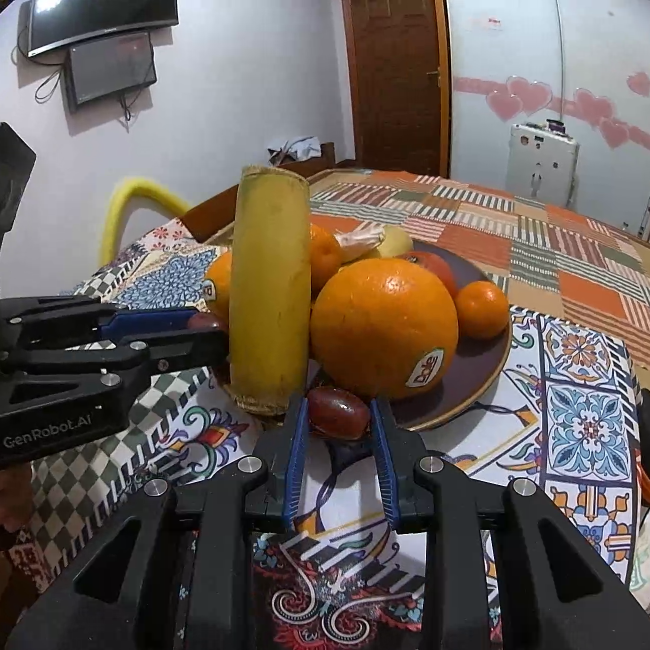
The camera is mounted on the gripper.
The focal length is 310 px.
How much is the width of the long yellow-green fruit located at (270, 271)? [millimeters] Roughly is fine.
35
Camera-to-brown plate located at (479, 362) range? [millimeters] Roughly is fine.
151
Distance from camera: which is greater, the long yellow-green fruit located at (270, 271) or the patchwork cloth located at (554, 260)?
patchwork cloth
